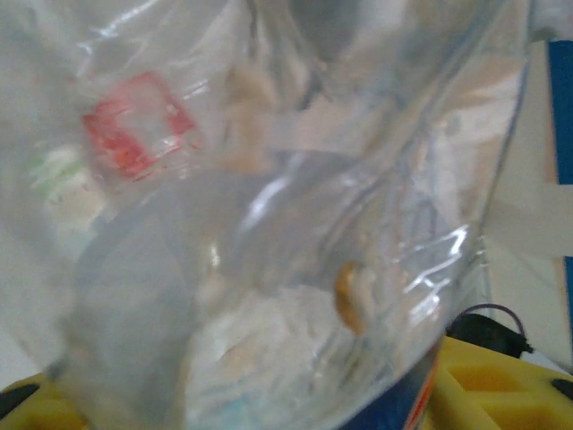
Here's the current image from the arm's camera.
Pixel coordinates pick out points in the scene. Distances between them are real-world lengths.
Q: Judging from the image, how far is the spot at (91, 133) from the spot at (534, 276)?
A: 721 millimeters.
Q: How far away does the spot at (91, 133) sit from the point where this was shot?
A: 208 millimeters.
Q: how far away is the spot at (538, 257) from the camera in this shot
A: 614 millimeters.
